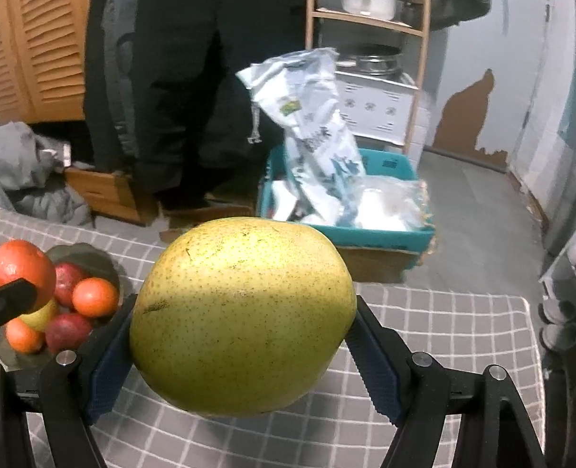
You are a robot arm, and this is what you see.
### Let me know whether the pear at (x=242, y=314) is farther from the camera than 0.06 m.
yep

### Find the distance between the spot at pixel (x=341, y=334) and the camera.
Looking through the camera, the spot at pixel (x=341, y=334) is about 9.4 cm away.

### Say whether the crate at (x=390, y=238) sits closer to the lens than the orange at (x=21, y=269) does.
nope

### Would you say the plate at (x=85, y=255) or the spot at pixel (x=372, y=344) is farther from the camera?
Seen from the camera, of the plate at (x=85, y=255) and the spot at pixel (x=372, y=344) the further one is the plate at (x=85, y=255).

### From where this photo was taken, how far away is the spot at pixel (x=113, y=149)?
The camera sees the spot at pixel (x=113, y=149) at a depth of 61.0 cm.

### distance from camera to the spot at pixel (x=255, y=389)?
From where the picture was taken, the spot at pixel (x=255, y=389) is about 7.8 cm away.

